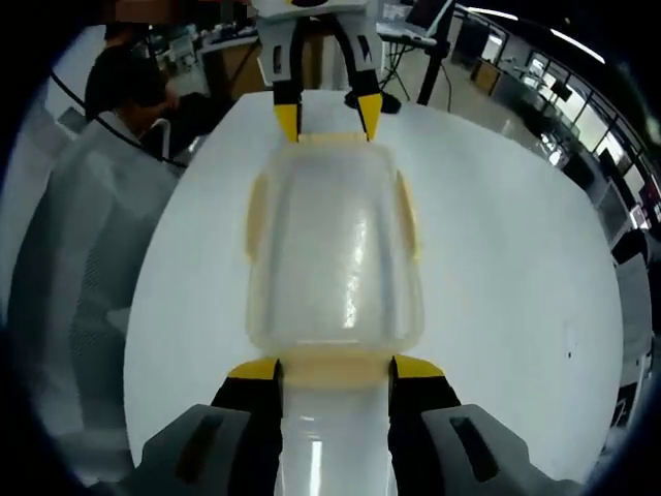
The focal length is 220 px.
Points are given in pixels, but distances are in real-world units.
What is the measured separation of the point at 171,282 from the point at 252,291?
0.307ft

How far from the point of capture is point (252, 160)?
25.0cm

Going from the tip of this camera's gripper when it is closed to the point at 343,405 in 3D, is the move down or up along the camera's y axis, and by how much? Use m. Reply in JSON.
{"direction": "down", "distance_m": 0.066}

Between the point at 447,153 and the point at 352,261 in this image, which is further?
the point at 447,153

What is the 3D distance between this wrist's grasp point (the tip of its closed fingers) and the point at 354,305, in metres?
0.052

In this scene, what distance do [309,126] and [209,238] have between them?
0.217 meters

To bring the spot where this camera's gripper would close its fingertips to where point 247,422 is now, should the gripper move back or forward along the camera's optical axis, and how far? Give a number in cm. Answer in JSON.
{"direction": "back", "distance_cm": 7.7}

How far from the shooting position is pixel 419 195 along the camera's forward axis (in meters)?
0.238

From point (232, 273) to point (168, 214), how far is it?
131 millimetres

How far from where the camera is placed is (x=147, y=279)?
17.5cm

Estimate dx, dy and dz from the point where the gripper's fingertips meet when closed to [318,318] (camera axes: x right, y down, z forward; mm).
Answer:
(-23, -2, 44)

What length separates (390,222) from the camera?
0.705 feet

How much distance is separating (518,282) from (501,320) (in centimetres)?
6.4

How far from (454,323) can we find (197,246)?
266 mm

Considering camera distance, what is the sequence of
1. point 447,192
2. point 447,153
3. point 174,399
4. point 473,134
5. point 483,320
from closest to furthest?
point 174,399, point 483,320, point 447,192, point 447,153, point 473,134

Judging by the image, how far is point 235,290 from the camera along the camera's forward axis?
179 mm

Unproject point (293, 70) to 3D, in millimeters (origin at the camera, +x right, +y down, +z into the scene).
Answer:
(-32, -148, 129)

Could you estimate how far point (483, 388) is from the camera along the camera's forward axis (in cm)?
14.7

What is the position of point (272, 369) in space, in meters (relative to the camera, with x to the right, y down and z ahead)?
(-0.028, 0.053, 0.088)

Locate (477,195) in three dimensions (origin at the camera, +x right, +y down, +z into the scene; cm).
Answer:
(20.2, -8.0, 25.1)

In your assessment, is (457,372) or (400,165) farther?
(400,165)

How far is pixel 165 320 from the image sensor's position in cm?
15.9

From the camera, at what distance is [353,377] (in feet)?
0.351

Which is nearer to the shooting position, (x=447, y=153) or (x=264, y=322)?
(x=264, y=322)

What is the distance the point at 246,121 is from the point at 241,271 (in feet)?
0.876

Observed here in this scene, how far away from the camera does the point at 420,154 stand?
0.904 ft

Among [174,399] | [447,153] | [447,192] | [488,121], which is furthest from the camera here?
[488,121]
